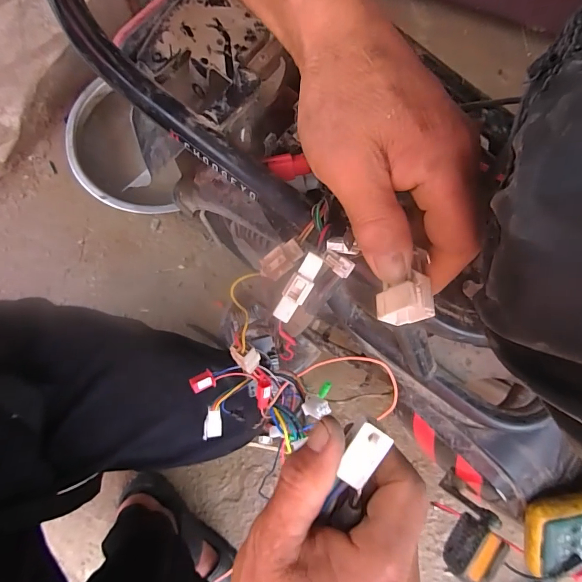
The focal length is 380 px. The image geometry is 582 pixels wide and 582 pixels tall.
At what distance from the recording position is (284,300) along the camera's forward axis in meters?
0.22

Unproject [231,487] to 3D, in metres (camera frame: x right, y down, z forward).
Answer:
(-0.113, 0.371, 0.732)

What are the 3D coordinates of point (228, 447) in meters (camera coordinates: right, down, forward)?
(-0.089, 0.225, 0.556)

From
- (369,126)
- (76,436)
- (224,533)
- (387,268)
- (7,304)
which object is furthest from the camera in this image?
(224,533)

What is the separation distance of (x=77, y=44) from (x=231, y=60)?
0.308 feet

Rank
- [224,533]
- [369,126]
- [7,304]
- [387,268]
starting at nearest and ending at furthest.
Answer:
[369,126]
[387,268]
[7,304]
[224,533]

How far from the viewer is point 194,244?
85.5 centimetres

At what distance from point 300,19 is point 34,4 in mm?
1107

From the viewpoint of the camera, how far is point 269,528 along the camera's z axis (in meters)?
0.18

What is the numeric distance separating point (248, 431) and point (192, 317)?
330 mm

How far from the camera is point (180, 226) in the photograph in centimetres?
87.4

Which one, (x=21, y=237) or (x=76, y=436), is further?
(x=21, y=237)

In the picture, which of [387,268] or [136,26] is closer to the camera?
[387,268]

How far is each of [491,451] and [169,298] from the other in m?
0.65

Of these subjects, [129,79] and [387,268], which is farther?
[129,79]

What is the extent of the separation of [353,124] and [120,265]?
0.80m

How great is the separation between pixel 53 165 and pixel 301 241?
0.93 metres

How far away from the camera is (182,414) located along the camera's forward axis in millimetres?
507

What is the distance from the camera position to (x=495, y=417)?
12.34 inches

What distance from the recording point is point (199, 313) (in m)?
0.82

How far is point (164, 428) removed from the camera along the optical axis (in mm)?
506

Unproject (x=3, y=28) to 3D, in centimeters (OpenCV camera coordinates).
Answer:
(-69.3, -63.5, 93.2)

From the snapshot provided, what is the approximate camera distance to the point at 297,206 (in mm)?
239
